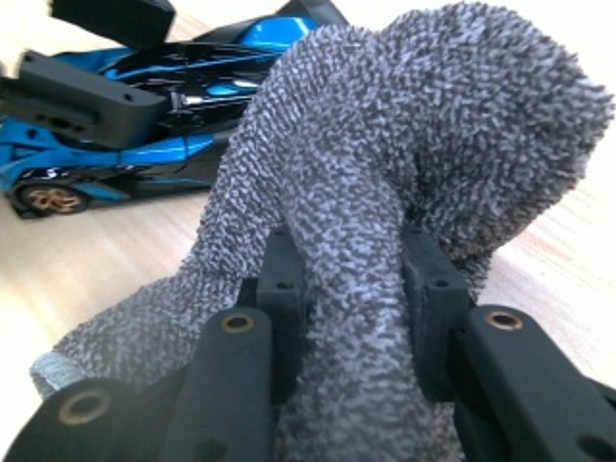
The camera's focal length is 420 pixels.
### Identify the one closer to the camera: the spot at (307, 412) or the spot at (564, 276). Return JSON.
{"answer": "spot at (307, 412)"}

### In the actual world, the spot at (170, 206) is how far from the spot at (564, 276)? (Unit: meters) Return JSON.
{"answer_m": 0.146}

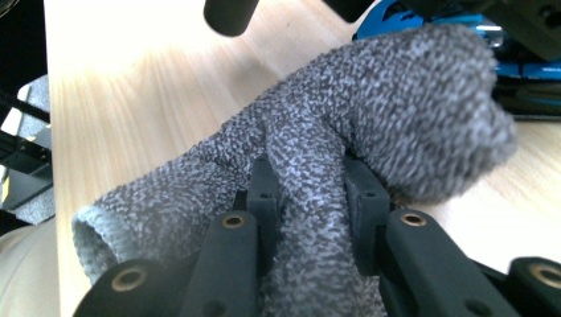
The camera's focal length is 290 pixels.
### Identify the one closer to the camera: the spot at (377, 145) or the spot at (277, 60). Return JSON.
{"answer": "spot at (377, 145)"}

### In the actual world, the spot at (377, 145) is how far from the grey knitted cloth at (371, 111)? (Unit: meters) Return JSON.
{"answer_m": 0.009}

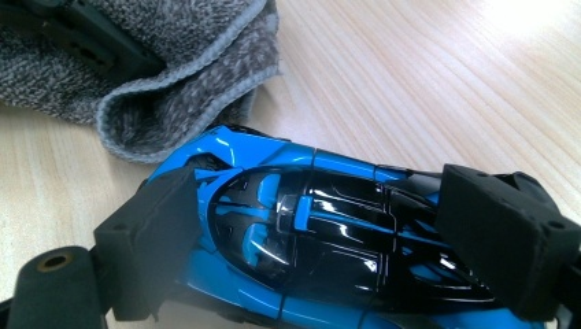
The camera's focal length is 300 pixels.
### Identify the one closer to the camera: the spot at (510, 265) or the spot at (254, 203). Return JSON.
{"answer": "spot at (510, 265)"}

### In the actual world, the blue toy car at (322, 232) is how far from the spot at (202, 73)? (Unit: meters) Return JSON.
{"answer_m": 0.082}

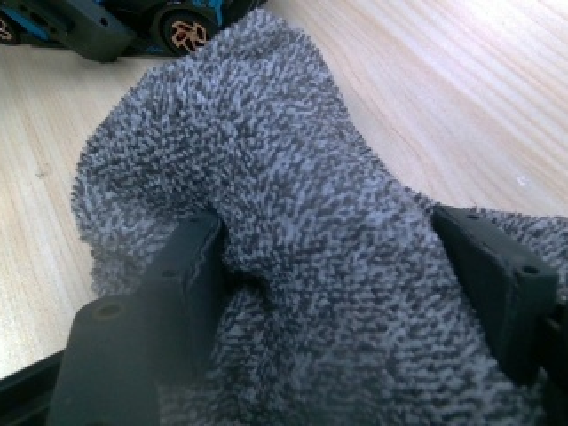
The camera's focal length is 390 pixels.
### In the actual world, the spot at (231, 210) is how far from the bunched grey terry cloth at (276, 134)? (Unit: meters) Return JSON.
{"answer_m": 0.019}

